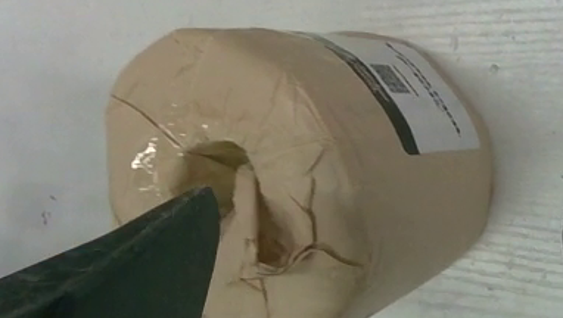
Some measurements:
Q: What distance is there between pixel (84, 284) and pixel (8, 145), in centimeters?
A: Approximately 40.0 cm
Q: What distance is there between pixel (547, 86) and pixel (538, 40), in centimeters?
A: Approximately 1.9 cm
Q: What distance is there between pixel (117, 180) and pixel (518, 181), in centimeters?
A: Approximately 15.5 cm
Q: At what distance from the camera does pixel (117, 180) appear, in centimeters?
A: Approximately 22.7 cm
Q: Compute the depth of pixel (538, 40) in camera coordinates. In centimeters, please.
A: Approximately 24.6 cm
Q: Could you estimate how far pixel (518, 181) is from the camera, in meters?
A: Approximately 0.257 m
